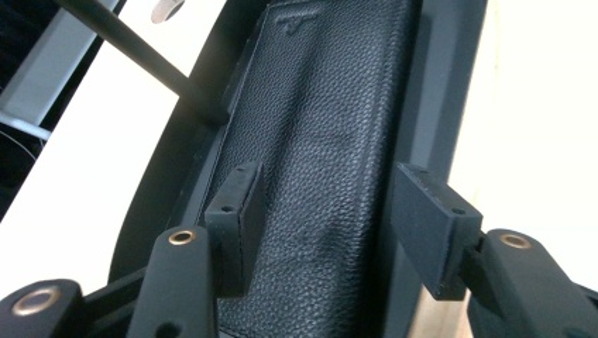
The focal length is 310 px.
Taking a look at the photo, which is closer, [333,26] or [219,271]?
[219,271]

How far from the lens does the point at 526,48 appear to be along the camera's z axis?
5.63 inches

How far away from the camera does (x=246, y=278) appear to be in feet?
0.256

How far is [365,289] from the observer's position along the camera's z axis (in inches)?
4.71

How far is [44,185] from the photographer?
280mm

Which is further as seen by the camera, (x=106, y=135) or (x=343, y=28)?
(x=106, y=135)

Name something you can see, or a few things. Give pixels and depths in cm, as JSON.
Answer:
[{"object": "black wallet", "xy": [316, 141], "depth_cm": 14.7}]

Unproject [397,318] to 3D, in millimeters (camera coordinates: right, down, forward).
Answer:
(37, 58, 117)

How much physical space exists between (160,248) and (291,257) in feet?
0.246

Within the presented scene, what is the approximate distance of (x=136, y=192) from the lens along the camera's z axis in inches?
6.75

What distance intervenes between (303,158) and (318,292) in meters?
0.060

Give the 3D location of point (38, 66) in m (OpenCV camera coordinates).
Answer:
(-1.038, -0.409, 1.209)

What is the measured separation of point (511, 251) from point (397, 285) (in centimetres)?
6.5

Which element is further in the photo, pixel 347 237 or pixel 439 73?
pixel 439 73

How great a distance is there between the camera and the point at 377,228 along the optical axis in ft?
0.417

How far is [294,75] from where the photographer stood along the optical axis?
6.63 inches

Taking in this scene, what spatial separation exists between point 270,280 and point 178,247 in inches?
2.94

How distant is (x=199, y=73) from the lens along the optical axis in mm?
194
